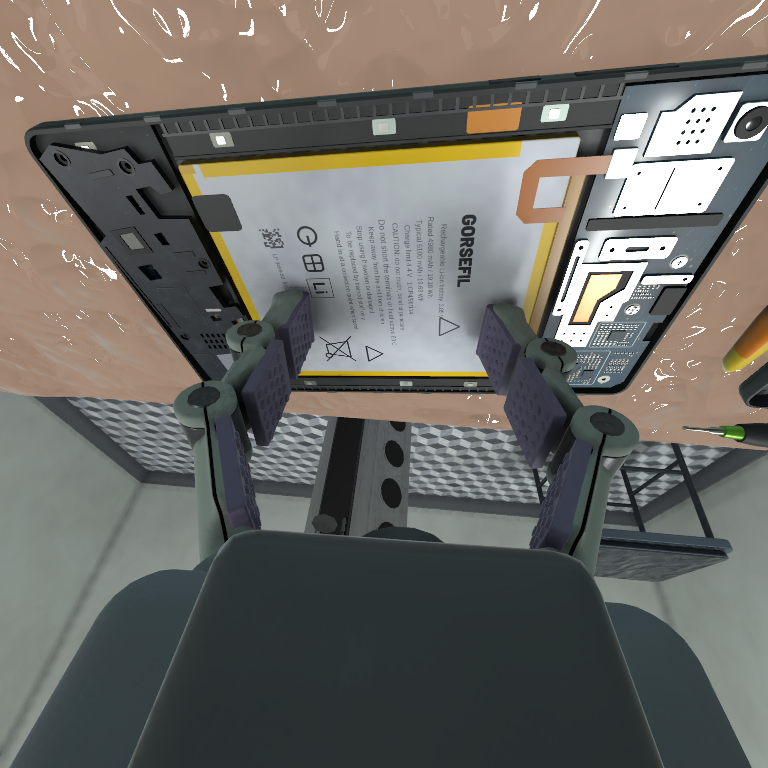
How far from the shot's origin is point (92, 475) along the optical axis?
191.8 cm

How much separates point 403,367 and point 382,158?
0.089m

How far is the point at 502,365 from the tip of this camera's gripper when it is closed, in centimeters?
3.8

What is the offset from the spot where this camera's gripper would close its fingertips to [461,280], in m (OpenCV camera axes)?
(0.021, -0.020, -0.006)

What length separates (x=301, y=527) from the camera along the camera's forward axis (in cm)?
213.8

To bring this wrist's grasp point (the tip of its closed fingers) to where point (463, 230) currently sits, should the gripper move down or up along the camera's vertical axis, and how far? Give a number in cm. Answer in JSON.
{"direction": "up", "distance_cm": 3.2}

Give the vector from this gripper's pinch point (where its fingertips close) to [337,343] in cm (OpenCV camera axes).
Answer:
(-2.7, -0.1, 2.6)

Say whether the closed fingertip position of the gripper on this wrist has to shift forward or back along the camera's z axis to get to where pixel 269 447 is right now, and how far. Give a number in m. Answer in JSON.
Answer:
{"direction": "forward", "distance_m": 1.799}

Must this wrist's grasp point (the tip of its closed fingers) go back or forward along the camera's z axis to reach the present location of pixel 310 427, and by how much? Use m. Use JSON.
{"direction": "forward", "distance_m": 1.600}

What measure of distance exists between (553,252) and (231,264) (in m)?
0.113

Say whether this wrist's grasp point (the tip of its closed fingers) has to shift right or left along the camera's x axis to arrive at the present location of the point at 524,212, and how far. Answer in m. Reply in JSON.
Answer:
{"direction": "right", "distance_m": 0.036}

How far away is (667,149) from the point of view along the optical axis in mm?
96

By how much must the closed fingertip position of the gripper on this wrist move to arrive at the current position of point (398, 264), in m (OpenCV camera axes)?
(-0.002, -0.025, -0.009)

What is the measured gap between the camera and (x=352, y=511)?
702mm

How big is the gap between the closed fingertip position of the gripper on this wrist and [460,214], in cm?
4.6

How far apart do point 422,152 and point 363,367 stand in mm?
95

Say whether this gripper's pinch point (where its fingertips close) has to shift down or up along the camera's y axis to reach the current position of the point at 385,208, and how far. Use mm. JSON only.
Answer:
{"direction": "up", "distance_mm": 38}

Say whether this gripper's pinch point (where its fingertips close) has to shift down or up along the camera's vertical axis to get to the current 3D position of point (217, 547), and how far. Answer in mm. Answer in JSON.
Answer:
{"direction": "down", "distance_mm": 49}

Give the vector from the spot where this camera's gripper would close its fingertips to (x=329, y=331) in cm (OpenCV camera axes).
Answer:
(-3.0, -0.6, 2.0)

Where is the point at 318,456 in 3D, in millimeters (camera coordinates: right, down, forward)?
(-349, 386, 1972)
